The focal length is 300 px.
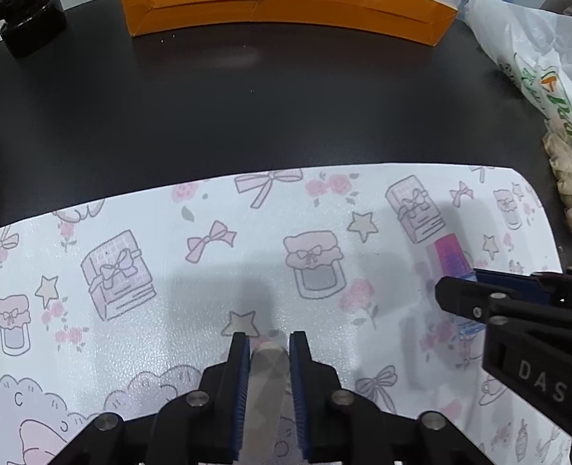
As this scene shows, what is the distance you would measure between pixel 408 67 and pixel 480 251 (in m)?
0.188

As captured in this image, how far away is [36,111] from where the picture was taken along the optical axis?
16.9cm

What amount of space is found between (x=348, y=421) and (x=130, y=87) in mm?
241

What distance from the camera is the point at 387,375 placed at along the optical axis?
145 millimetres

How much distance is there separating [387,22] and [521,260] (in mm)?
264

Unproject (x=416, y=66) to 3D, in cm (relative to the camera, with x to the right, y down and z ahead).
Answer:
(13.5, -17.3, 25.4)

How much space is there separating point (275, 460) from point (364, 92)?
0.259 metres

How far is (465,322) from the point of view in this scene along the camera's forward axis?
147mm

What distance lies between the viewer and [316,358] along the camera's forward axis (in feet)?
0.467

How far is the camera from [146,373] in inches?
4.95

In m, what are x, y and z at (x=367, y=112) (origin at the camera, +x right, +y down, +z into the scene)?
(0.062, -0.091, 0.210)

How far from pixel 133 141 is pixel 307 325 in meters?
0.155

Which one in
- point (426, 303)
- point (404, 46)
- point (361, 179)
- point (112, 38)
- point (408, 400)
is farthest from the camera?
point (404, 46)

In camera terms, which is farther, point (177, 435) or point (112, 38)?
point (112, 38)

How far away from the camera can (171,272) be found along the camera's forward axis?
14.6 centimetres

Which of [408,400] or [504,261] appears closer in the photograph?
[408,400]

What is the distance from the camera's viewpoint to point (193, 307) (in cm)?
14.2

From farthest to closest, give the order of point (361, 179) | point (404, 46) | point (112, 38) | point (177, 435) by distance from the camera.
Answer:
1. point (404, 46)
2. point (112, 38)
3. point (361, 179)
4. point (177, 435)

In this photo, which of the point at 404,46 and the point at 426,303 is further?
the point at 404,46

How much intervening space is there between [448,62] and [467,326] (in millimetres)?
303

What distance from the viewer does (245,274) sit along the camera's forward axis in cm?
15.2

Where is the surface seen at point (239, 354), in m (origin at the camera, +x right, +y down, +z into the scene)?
(-0.016, 0.042, 0.097)

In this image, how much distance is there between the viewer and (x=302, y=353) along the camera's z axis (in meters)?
0.099
